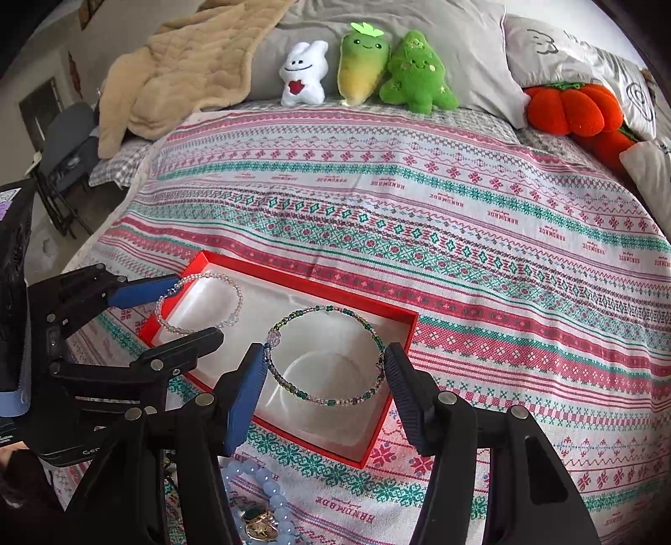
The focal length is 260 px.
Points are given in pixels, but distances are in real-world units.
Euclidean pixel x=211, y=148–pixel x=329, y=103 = 27.5 centimeters
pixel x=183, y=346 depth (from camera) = 12.6 centimeters
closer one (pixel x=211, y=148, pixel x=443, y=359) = pixel x=443, y=359
